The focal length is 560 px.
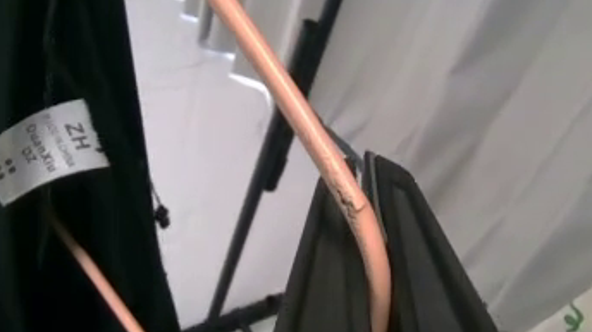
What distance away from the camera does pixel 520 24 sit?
4.041 ft

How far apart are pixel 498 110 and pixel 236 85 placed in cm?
89.8

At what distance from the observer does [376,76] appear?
1.649 metres

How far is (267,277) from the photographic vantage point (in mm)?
1348

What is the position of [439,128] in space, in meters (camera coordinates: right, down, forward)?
(0.369, -0.096, 1.422)

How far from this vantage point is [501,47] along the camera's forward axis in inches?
50.11

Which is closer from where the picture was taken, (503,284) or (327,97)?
(503,284)

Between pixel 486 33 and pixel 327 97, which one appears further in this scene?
pixel 327 97

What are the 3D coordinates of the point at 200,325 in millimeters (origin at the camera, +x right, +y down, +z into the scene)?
(-199, 334, 1155)

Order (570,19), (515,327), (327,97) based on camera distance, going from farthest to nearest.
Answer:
(327,97) → (515,327) → (570,19)

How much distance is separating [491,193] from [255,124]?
75.0 cm

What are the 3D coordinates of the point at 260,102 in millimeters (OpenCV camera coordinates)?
(-115, -209, 1856)

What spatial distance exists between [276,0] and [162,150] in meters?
0.602

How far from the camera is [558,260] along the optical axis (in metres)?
1.276

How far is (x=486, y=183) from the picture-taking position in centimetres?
141.6

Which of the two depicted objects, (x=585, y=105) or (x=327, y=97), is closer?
(x=585, y=105)

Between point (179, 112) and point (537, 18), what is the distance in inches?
40.53

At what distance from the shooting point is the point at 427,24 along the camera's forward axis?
145.0 cm

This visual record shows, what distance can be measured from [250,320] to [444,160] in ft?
2.144

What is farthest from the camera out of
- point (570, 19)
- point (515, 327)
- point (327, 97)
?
point (327, 97)

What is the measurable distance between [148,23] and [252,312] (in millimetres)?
1237

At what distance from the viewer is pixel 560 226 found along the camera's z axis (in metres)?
1.259

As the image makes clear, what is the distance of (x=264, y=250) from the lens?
55.38 inches
